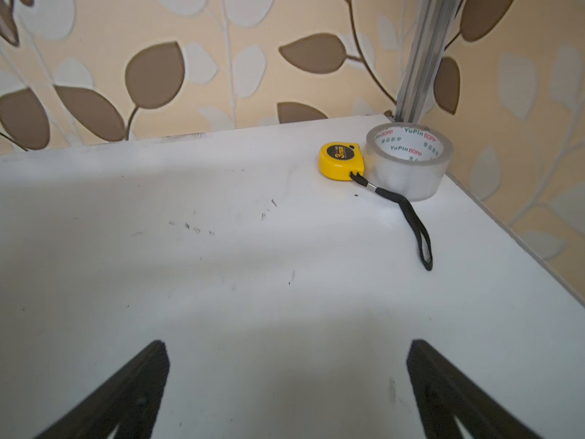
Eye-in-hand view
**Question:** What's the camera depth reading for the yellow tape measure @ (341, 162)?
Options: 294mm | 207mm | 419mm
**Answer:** 294mm

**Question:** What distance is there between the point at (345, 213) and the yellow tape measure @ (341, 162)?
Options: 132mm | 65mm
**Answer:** 65mm

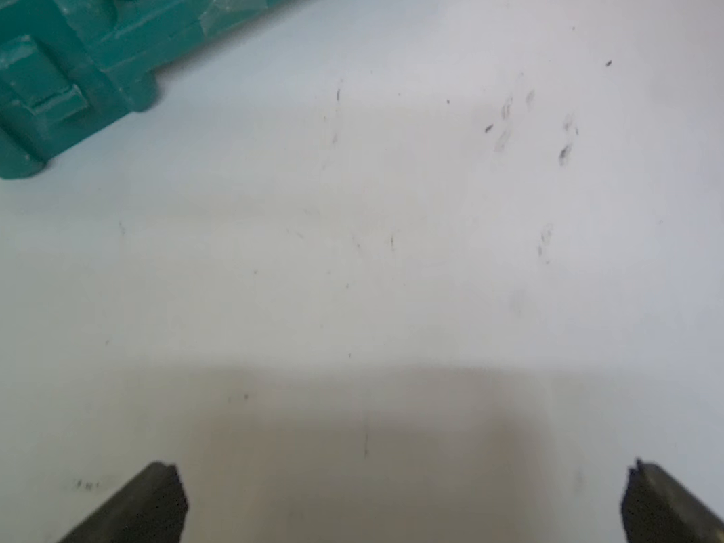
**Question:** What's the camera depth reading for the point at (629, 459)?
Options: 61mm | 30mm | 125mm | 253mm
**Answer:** 125mm

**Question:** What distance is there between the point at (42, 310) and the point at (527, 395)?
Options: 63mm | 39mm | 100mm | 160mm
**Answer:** 160mm

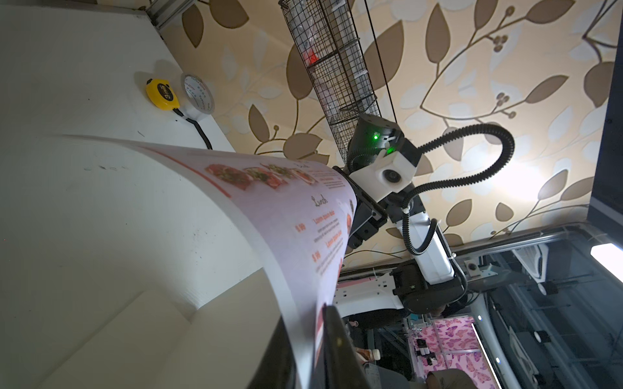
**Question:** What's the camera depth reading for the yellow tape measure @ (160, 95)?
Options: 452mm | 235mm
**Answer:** 452mm

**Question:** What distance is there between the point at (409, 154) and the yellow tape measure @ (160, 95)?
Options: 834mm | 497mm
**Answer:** 497mm

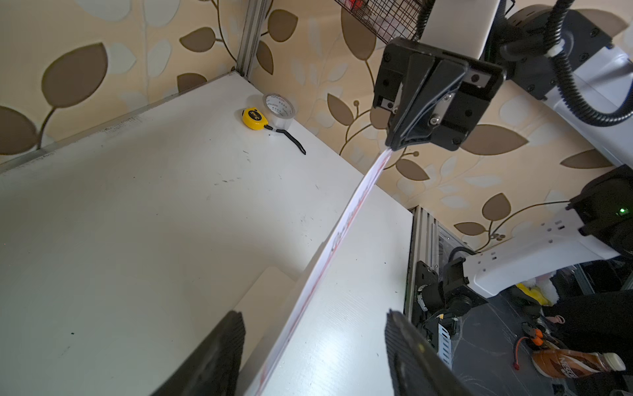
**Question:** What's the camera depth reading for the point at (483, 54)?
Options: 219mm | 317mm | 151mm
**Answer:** 219mm

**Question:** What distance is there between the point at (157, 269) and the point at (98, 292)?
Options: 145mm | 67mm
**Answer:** 67mm

